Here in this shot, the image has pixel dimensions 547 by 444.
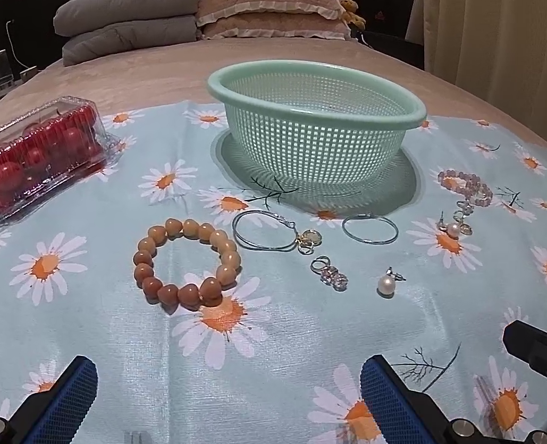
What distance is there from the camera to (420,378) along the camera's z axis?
0.507 feet

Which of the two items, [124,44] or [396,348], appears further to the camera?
[124,44]

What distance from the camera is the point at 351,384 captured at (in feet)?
0.50

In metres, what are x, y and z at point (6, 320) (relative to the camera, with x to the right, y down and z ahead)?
(-0.174, 0.060, 0.155)

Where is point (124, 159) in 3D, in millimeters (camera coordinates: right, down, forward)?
(-155, -71, 320)

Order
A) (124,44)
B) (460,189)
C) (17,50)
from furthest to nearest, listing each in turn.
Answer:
(17,50) → (124,44) → (460,189)

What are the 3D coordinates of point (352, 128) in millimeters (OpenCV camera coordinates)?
(56, -66, 221)

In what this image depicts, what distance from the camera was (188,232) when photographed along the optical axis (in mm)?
219

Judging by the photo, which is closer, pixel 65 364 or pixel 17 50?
pixel 65 364

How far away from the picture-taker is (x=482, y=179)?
0.34 meters

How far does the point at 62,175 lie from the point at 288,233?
23.6cm

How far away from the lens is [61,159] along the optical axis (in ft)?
0.93

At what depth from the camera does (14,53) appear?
4.100 ft

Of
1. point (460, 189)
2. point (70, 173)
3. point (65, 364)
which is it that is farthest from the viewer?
point (460, 189)

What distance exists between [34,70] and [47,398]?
5.990ft

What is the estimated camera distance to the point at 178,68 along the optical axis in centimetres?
68.6

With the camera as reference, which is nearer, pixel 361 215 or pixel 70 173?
pixel 361 215

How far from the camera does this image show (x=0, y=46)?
1.19 metres

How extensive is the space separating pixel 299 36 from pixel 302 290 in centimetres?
144.8

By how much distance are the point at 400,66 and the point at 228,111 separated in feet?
2.72

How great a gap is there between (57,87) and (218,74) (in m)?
0.70

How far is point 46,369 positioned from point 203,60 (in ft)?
2.65

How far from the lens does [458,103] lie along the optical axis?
60.7 cm
